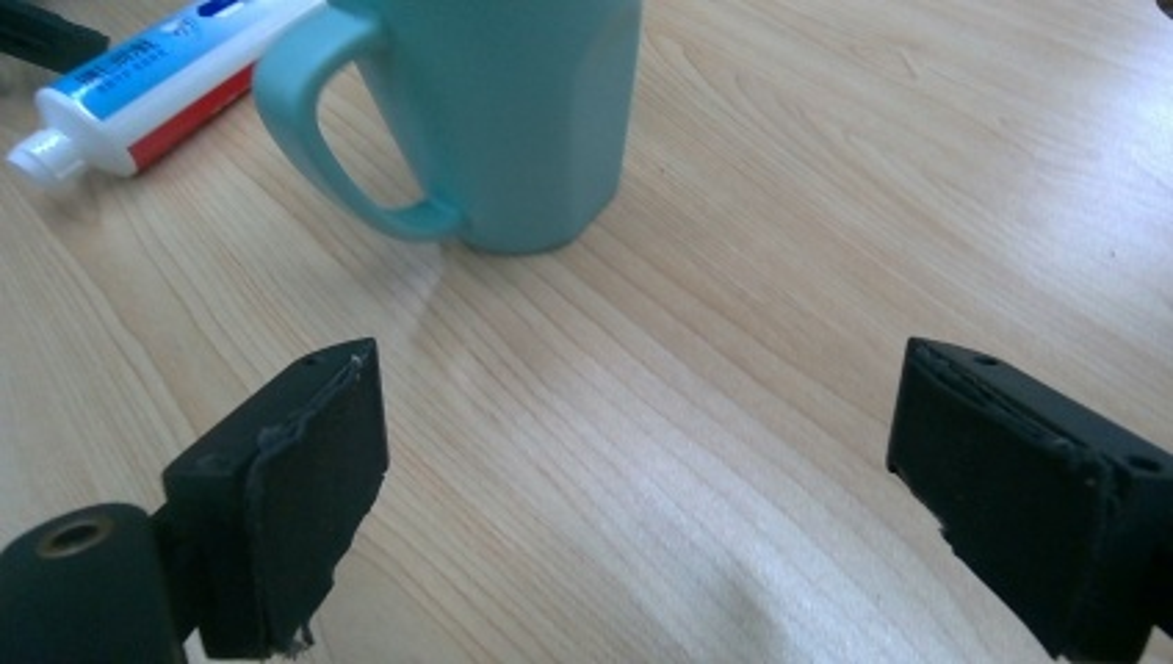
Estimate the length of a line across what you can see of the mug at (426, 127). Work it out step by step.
Real span ≈ 10.4 cm
Endpoints: (269, 127), (626, 127)
Apparent span = 626 − 269 = 357 px
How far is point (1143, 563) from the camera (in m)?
0.059
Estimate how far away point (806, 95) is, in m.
0.250
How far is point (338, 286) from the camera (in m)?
0.208
